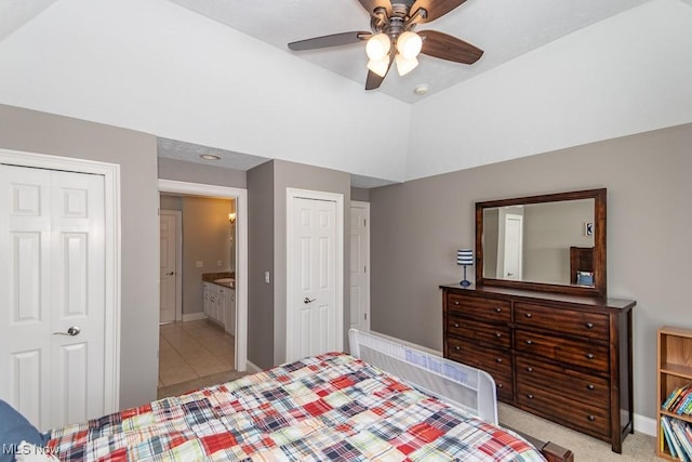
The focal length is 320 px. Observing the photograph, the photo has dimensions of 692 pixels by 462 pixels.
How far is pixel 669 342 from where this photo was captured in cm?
242

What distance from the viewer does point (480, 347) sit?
10.3 ft

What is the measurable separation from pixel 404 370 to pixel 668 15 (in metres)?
2.77

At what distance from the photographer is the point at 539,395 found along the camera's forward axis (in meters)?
2.71

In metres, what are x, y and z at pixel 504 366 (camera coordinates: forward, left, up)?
(2.94, -1.46, -1.25)

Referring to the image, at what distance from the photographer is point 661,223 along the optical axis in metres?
2.50

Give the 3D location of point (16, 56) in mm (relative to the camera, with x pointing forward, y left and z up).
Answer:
(1922, 1983, 1048)

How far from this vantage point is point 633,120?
2.55 m

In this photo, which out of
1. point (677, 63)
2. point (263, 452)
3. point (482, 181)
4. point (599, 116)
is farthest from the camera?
point (482, 181)

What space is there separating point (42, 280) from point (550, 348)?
3896mm

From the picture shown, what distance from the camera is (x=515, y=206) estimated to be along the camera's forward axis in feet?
11.0

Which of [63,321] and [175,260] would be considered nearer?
[63,321]

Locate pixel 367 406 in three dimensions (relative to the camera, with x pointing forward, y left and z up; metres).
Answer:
(1.62, -0.11, -0.89)

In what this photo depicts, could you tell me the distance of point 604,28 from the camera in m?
2.20

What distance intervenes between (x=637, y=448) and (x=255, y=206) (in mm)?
3965

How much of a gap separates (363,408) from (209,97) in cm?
249

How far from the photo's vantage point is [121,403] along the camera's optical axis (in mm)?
2523

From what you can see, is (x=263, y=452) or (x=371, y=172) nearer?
(x=263, y=452)

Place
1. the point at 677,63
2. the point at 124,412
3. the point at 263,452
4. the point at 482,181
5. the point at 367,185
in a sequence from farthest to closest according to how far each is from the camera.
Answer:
1. the point at 367,185
2. the point at 482,181
3. the point at 677,63
4. the point at 124,412
5. the point at 263,452

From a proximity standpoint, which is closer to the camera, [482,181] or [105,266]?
[105,266]

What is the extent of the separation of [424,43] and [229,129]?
1828mm

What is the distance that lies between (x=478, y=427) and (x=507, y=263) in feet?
7.75

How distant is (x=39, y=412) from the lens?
221cm
